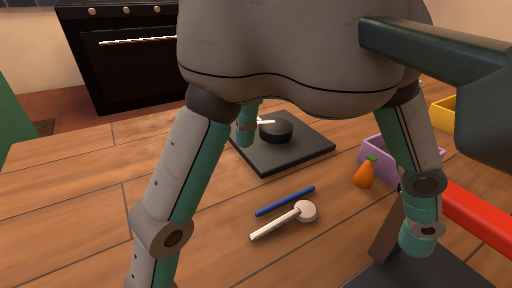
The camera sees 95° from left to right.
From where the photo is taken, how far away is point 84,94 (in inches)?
98.14

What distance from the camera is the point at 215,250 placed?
30.6 centimetres

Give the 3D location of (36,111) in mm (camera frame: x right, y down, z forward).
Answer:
(-2010, -298, 2173)

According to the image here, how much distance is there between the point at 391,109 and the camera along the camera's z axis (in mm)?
117

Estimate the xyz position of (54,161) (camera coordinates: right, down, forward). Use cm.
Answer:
(-37.3, 3.2, 43.9)

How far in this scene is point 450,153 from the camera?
489mm

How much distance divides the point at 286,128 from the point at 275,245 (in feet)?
0.76

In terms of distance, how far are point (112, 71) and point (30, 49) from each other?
45.41 inches

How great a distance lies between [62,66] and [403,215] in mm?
3306

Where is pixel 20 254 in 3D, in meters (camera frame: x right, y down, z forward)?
(-0.293, 0.137, 0.295)

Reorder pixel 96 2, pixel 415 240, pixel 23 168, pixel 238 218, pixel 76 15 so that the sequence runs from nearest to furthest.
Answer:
pixel 415 240, pixel 238 218, pixel 23 168, pixel 76 15, pixel 96 2

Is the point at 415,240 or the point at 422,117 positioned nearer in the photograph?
the point at 422,117

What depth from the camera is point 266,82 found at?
8.7 centimetres

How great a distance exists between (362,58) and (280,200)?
12.45 inches

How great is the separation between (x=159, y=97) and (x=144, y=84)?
0.19 metres

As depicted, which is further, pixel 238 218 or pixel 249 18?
pixel 238 218

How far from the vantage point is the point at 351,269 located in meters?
0.29

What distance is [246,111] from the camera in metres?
0.23

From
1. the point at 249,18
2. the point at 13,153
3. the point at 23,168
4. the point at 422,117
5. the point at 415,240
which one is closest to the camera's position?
the point at 249,18

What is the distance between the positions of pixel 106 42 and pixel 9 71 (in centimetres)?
142.7

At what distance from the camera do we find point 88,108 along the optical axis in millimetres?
2244

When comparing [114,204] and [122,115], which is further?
[122,115]

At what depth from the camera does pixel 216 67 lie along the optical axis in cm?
7.8
